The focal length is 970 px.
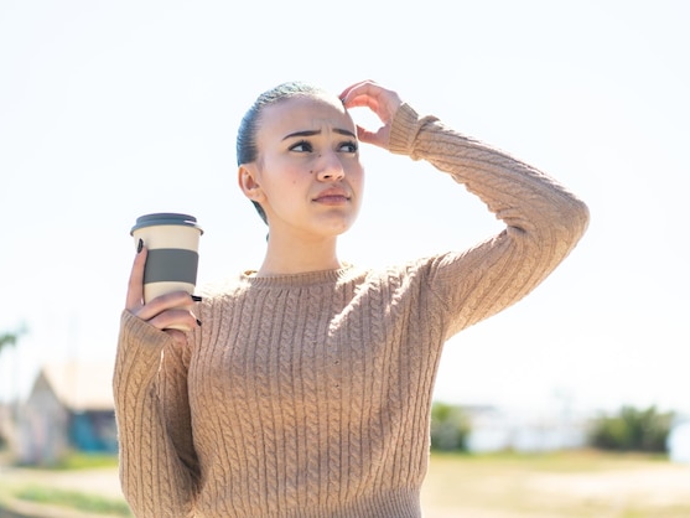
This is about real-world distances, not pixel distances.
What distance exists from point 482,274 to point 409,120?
30 centimetres

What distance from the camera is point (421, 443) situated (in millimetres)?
1635

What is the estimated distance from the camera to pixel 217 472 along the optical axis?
1609 millimetres

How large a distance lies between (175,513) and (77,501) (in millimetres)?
13182

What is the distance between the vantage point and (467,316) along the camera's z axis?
1.65 m

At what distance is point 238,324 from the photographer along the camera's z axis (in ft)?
5.45

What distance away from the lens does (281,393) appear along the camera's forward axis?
5.12 ft

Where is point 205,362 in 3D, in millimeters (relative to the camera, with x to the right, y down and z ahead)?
(-235, 173, 1627)

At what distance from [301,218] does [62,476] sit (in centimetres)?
2511

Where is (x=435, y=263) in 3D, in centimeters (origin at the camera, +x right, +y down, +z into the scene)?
(15, 1, 166)

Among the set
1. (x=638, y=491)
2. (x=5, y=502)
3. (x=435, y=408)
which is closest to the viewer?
(x=5, y=502)

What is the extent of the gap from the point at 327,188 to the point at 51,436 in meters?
29.0

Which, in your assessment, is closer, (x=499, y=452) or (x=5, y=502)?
(x=5, y=502)

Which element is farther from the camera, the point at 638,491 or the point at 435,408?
the point at 435,408

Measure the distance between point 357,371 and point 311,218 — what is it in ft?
0.87

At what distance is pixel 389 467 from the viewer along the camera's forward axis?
1.58m

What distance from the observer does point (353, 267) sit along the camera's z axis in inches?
68.5

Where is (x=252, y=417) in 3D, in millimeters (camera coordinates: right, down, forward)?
(-151, 256, 1574)

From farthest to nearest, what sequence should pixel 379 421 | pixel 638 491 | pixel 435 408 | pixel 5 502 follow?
pixel 435 408, pixel 638 491, pixel 5 502, pixel 379 421

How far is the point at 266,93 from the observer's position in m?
1.70

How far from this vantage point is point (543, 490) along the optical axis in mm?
17194

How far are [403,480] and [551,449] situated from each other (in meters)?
21.5

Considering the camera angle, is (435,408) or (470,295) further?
(435,408)
